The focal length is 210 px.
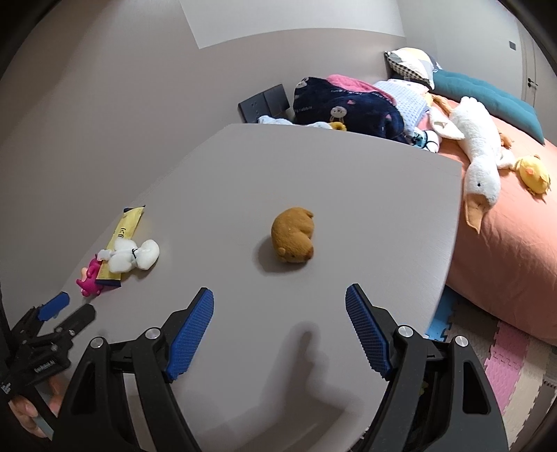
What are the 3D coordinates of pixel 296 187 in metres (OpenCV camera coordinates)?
(0.020, -0.055, 0.243)

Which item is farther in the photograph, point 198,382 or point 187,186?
point 187,186

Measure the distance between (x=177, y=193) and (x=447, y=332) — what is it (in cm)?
104.9

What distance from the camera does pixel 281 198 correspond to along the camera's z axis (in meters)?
0.237

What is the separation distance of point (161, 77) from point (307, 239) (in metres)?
0.436

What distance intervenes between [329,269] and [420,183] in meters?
0.149

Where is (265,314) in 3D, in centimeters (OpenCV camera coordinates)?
(-1.1, 6.2, 15.8)

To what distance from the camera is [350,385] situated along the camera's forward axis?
0.109 m

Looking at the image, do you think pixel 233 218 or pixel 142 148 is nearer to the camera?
pixel 233 218

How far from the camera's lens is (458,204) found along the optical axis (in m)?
0.167

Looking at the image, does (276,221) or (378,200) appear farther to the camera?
(378,200)

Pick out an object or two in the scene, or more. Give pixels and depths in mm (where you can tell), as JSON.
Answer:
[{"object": "brown plush animal", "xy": [294, 236], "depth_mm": 166}, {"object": "yellow chick", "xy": [534, 172]}, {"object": "goose plush", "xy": [477, 149]}, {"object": "bed", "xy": [515, 243]}]

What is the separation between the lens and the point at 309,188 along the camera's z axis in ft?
0.775

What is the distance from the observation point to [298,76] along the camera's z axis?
56.1 centimetres

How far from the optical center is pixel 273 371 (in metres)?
0.128

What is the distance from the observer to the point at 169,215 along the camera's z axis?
0.929 ft

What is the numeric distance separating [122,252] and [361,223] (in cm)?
27.7

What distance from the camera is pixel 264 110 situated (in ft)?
1.715
